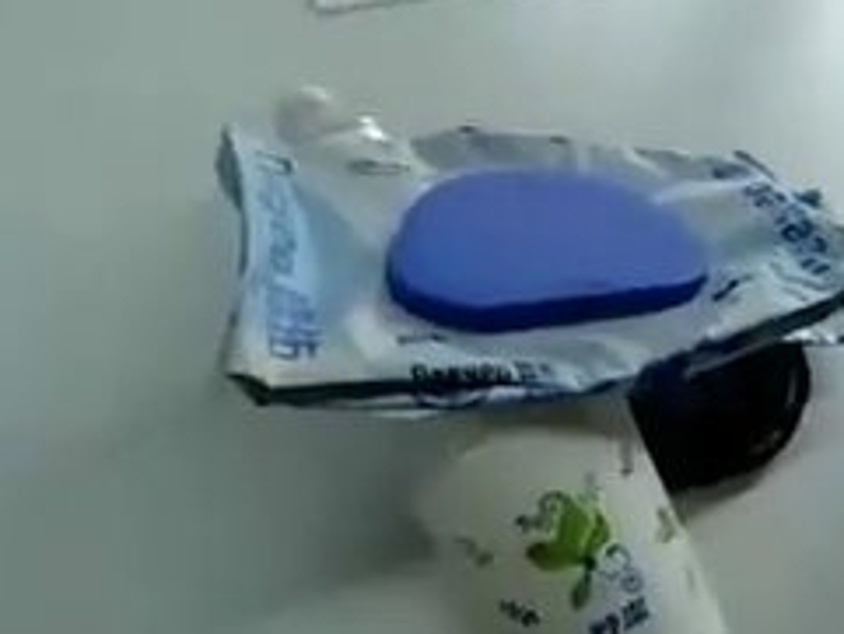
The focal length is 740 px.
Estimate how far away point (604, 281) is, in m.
0.227
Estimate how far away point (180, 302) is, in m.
0.298
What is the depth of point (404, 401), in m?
0.194
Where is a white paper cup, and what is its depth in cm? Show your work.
Position in the image: (551, 523)
Edges: (472, 605), (666, 500)
Span in pixels = sqrt((666 - 472)**2 + (605 - 500)**2) = 221 px
Real span ~ 6.2 cm
Depth = focal length * real span / span in pixels = 740 * 6.2 / 221 = 20.8 cm
